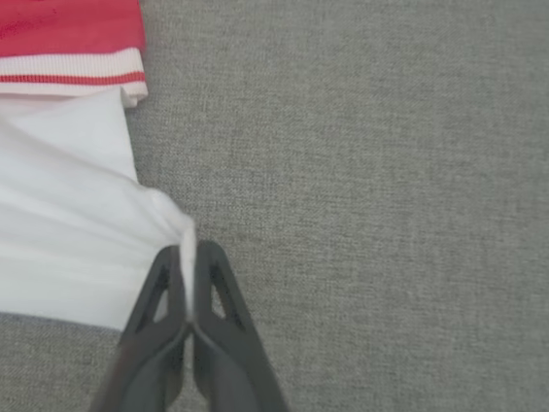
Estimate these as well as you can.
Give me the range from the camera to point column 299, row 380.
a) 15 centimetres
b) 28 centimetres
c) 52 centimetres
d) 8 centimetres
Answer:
a
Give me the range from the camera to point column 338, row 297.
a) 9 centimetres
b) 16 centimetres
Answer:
b
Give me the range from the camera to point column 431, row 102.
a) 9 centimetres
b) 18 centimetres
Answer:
b
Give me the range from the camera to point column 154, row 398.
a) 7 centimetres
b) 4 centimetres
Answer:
a
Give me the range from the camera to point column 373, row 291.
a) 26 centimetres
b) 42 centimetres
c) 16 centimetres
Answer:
c
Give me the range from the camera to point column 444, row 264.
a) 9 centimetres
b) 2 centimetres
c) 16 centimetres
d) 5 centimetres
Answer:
c
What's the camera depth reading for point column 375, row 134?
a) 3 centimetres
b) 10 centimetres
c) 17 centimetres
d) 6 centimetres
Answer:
c
